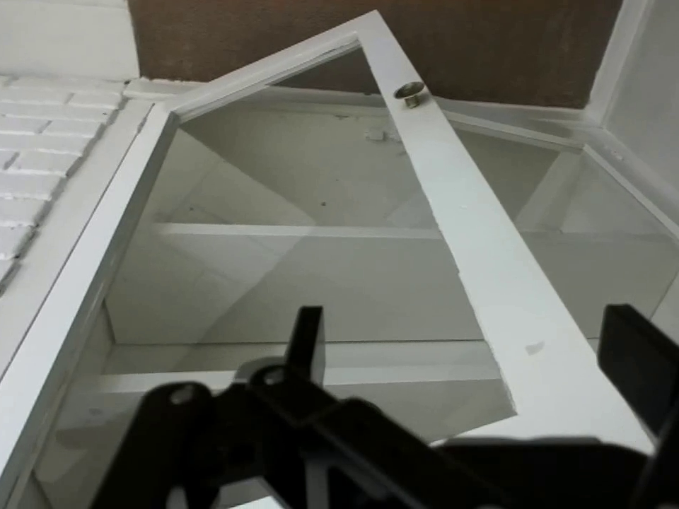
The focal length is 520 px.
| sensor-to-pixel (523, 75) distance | 120 cm |
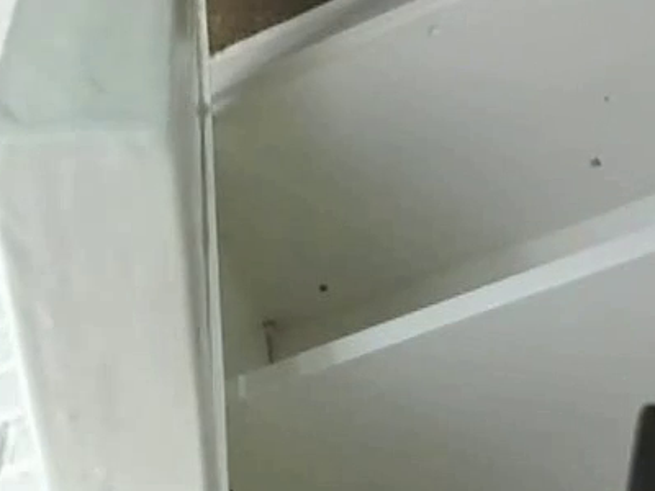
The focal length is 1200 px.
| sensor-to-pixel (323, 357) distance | 97 cm |
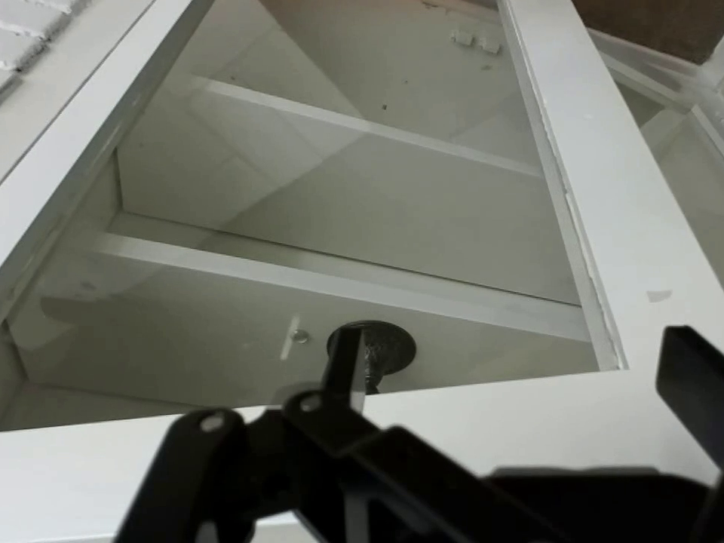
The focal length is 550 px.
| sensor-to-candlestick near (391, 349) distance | 60 cm |
